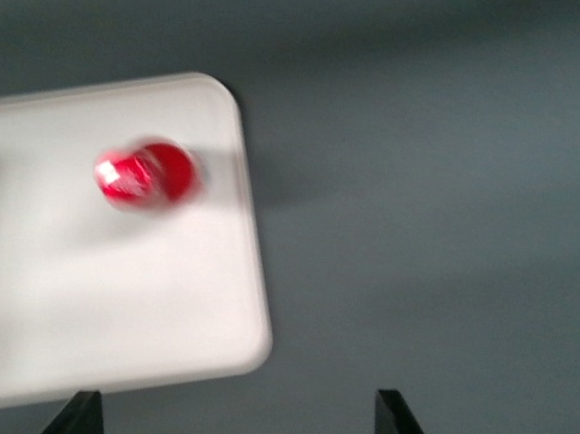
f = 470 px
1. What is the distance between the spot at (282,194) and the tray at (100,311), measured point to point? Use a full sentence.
The straight-line distance between the spot at (282,194) and the tray at (100,311) is 19.6 centimeters.
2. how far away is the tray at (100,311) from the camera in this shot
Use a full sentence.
The depth at the tray at (100,311) is 40.8 centimeters.
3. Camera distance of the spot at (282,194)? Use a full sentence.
From the lens, the spot at (282,194) is about 41.7 centimeters away.
